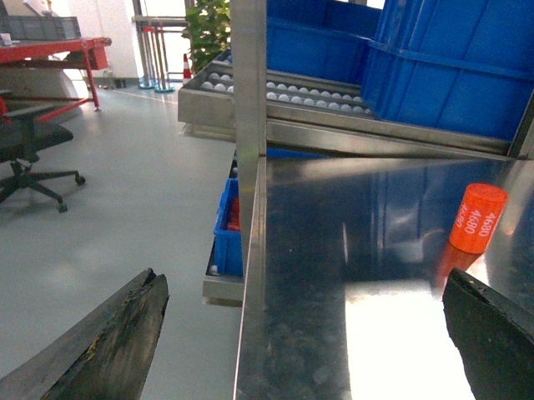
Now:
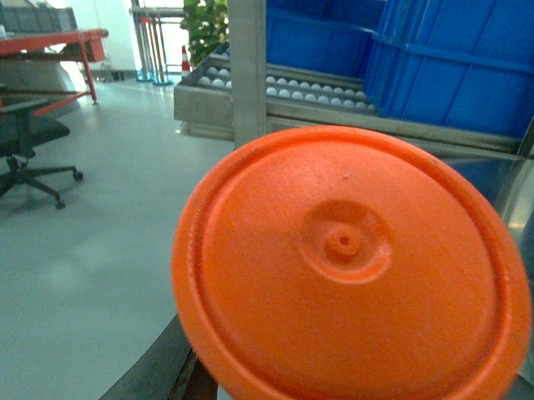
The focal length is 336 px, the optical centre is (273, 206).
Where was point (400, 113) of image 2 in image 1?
[394, 116]
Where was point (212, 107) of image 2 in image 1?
[214, 109]
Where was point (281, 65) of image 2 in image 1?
[281, 71]
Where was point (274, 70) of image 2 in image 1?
[273, 76]
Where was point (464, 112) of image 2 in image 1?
[456, 115]
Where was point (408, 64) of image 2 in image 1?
[402, 69]
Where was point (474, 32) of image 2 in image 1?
[464, 39]
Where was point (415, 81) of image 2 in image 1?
[408, 85]
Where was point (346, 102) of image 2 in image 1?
[344, 106]
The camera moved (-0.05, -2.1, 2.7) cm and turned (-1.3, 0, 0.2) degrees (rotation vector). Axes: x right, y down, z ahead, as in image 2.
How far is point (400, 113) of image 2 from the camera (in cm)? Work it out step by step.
In image 1: (394, 116)
Lens distortion: small
Corrected for the turn = (394, 116) rotated by (1.3, 0, -0.2) degrees = (394, 107)
Disparity in x = 394 - 400 = -6 px, too small to triangulate
Depth ≈ 77.0 cm
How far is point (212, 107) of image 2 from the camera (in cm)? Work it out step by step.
In image 1: (214, 109)
Lens distortion: small
Corrected for the turn = (214, 109) rotated by (1.3, 0, -0.2) degrees = (213, 101)
Disparity in y = 101 - 107 = -6 px, too small to triangulate
Depth ≈ 70.8 cm
